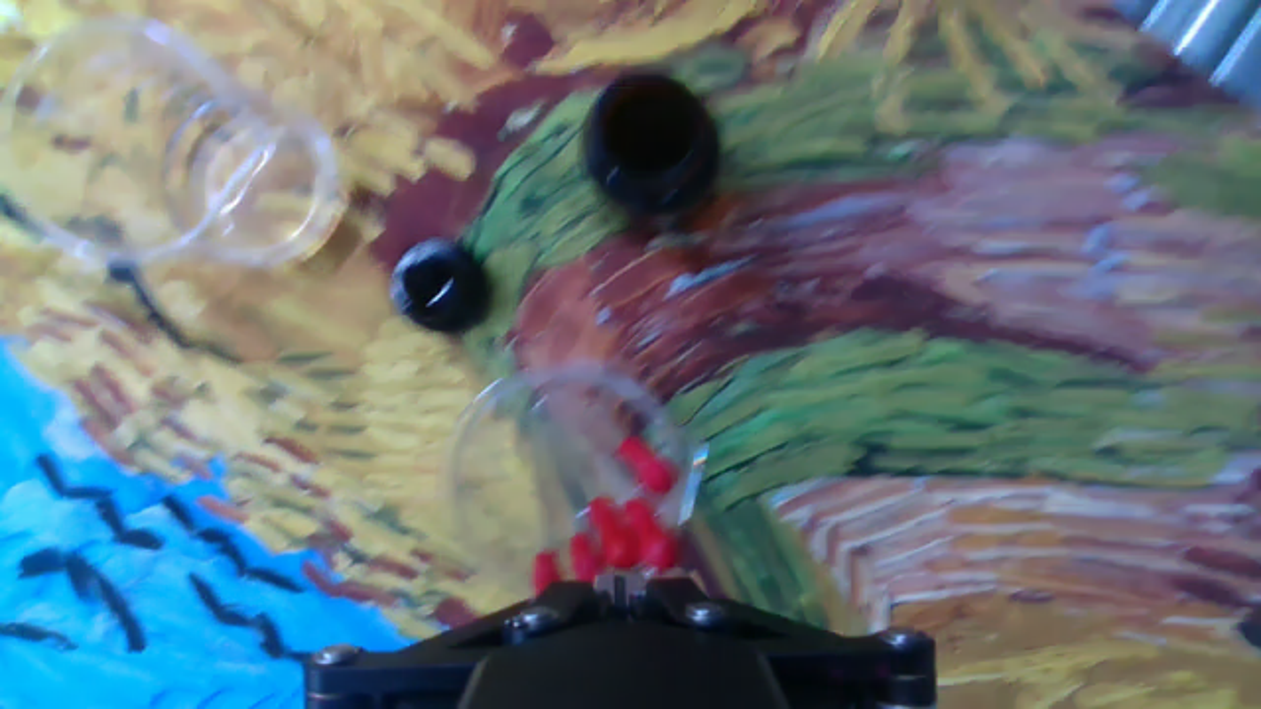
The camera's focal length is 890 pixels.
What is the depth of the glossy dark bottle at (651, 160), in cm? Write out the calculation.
Physical size ≈ 5.4 cm
Edge pixels: (651, 75), (651, 215)
Size in pixels = 215 − 75 = 140 px
Distance from the camera = focal length × physical size / size in pixels = 890 × 5.4 / 140 = 34.3 cm
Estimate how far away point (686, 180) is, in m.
0.334
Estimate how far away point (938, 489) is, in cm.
41.0
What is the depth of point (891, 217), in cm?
40.6
